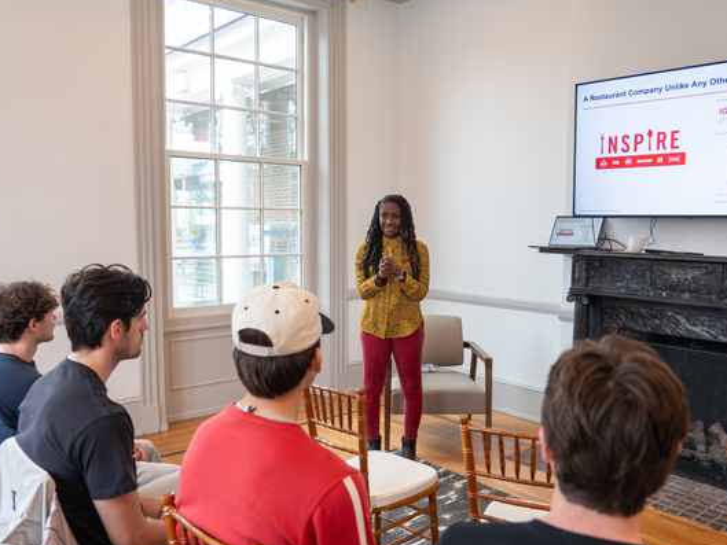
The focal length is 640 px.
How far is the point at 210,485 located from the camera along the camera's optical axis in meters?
1.18

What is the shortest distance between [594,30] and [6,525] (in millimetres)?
3837

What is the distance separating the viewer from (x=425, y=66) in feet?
17.1

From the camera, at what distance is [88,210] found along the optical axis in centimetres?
390

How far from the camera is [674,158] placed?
347 centimetres

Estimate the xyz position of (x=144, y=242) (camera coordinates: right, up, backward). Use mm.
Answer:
(-1406, 193, -4125)

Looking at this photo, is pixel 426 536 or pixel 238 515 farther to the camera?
pixel 426 536

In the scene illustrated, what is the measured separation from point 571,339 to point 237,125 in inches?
110

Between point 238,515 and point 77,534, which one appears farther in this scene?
point 77,534

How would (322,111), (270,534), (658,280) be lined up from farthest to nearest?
(322,111), (658,280), (270,534)

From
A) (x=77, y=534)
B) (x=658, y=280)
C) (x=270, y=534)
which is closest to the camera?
(x=270, y=534)

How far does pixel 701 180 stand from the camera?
3.36 metres

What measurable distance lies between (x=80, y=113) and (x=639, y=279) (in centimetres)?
339

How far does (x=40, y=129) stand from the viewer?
147 inches

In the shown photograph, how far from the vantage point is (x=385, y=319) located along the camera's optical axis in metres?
3.48

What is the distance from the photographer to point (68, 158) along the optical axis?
12.5 ft

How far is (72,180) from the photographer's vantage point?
151 inches

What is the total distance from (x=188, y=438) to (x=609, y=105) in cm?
330

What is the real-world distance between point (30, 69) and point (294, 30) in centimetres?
202

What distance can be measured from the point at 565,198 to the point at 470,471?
9.47 ft

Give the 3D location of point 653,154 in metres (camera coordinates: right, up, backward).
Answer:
(1.62, 0.66, -3.55)

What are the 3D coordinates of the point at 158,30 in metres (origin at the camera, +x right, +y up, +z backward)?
(-1.33, 1.57, -4.20)

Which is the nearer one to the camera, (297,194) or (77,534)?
(77,534)
